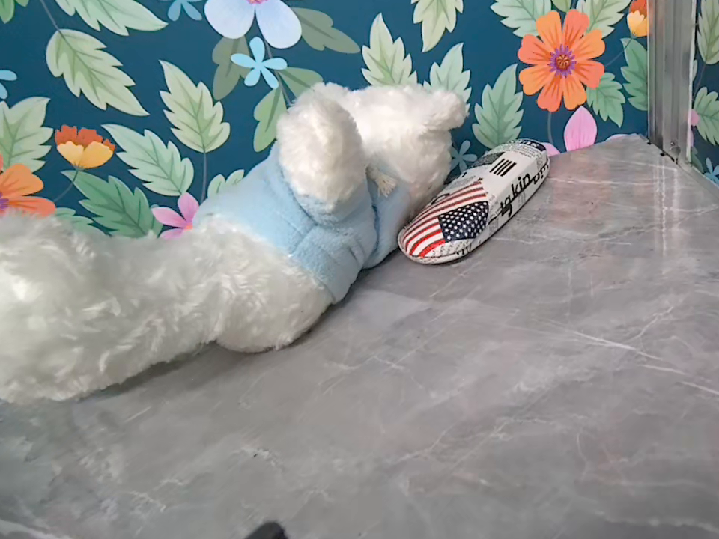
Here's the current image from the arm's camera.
What's the camera's distance to pixel (607, 188), in inches? Number only.
=> 15.3
What's the camera's distance to pixel (431, 507), in inches? Number only.
=> 9.0
What's the camera's distance to pixel (425, 48), in inches? Number only.
=> 17.5
What's the camera's distance to pixel (257, 179), in inches? Number only.
=> 12.5
What's the camera's distance to pixel (652, 147), in inches? Number only.
=> 16.3
What's the camera's distance to pixel (536, 102), in inches? Number only.
=> 18.2
